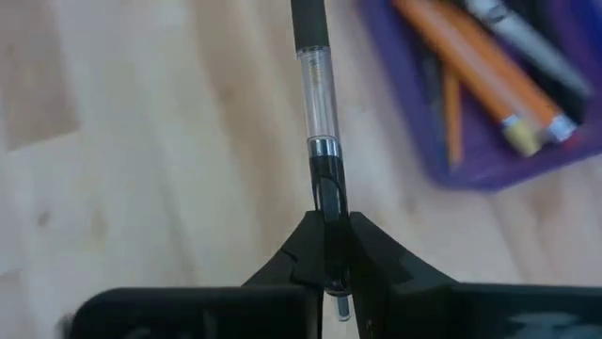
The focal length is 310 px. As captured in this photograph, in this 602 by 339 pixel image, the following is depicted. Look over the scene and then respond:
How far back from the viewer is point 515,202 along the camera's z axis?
8.19 inches

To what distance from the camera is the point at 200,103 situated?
0.206 m

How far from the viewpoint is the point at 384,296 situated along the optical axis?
0.199 ft

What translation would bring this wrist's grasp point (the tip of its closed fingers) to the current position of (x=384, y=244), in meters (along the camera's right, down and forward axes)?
(0.011, 0.000, -0.030)

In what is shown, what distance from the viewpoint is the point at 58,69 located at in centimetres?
20.4

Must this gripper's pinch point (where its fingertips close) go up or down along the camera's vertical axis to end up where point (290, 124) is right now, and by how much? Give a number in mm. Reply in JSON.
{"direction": "up", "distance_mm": 50}

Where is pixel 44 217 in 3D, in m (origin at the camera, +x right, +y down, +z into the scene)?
(-0.159, 0.028, 0.188)

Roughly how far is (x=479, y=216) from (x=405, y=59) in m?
0.120

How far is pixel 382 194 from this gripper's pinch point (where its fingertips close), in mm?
103

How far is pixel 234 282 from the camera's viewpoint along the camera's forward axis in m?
0.188

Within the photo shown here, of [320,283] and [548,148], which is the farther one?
[548,148]

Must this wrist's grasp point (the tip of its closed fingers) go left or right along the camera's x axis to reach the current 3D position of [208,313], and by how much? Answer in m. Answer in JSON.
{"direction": "left", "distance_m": 0.021}

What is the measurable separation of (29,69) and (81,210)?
0.104 metres

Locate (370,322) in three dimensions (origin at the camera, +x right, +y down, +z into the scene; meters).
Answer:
(0.016, 0.035, 0.070)

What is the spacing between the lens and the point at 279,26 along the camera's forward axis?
0.219 m

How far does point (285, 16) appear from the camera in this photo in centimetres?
22.1

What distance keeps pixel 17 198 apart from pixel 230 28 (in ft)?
0.576

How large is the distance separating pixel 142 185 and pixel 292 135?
102 millimetres

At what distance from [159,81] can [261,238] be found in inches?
4.99

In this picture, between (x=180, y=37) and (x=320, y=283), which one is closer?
(x=320, y=283)

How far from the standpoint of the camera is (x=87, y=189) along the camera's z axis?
192 millimetres

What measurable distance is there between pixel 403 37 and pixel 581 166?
156 mm

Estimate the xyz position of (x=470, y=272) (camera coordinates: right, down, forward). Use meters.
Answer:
(0.111, 0.066, 0.198)

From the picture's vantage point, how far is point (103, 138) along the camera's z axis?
0.650 feet
